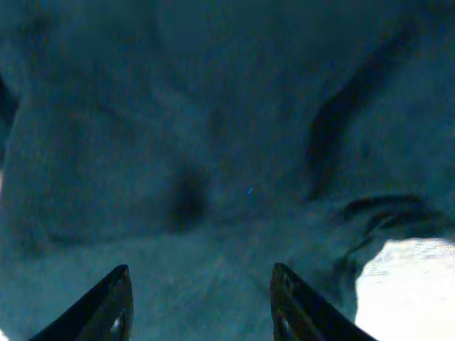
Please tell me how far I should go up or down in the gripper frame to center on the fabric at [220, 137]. 0.030 m up
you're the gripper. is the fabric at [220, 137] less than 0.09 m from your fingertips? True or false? true
